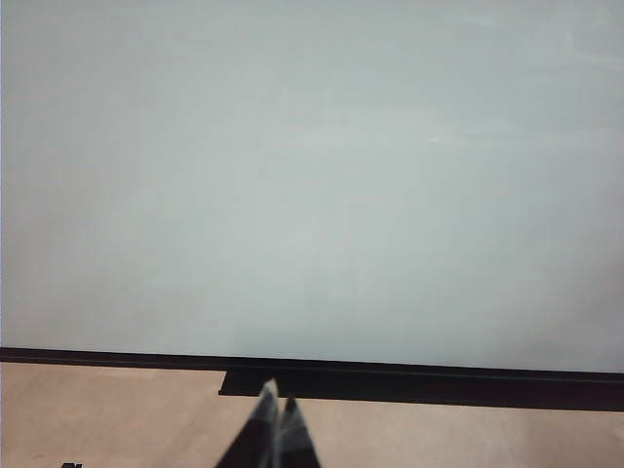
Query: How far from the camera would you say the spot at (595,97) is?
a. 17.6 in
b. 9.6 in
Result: a
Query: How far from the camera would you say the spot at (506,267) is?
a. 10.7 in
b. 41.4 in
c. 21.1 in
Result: c
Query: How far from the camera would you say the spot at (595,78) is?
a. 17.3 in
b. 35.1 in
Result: a
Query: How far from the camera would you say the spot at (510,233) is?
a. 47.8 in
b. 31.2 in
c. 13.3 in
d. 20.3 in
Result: d
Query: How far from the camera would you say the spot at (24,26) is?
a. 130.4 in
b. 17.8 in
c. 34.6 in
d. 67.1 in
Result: b
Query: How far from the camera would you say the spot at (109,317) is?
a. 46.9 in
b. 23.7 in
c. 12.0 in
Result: b
